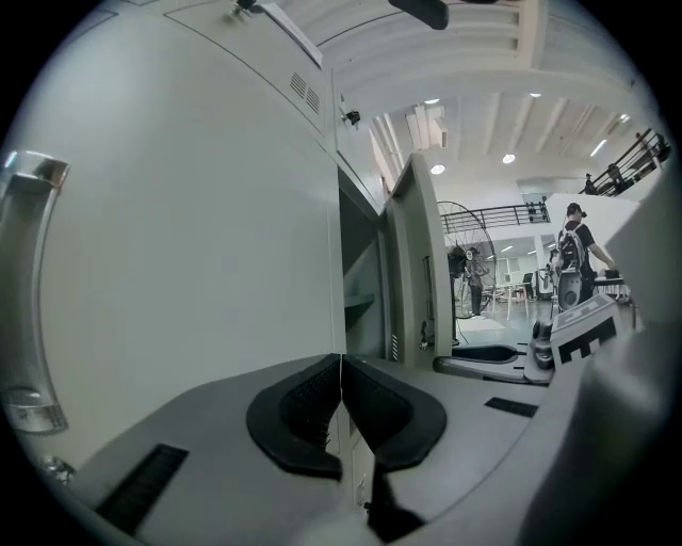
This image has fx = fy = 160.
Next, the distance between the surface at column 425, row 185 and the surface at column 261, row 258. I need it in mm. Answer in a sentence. The real-world distance between the surface at column 425, row 185 and the surface at column 261, row 258 is approximately 227 millimeters.
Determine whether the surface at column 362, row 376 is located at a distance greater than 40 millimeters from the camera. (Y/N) Y
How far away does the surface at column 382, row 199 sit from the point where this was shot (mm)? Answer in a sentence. Along the camera's viewing axis, the surface at column 382, row 199 is 465 millimeters out.
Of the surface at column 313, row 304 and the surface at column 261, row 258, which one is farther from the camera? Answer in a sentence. Ranking the surface at column 261, row 258 and the surface at column 313, row 304 by depth, the farther comes out as the surface at column 313, row 304.
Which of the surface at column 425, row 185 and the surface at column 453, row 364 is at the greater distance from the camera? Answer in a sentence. Comparing how far the surface at column 425, row 185 and the surface at column 453, row 364 are from the camera, the farther is the surface at column 425, row 185.
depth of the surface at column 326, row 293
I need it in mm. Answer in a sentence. The z-distance from the camera to the surface at column 326, row 293 is 166 millimeters.
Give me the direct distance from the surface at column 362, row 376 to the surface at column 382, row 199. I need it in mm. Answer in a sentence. The vector from the surface at column 362, row 376 to the surface at column 382, row 199 has a length of 493 millimeters.
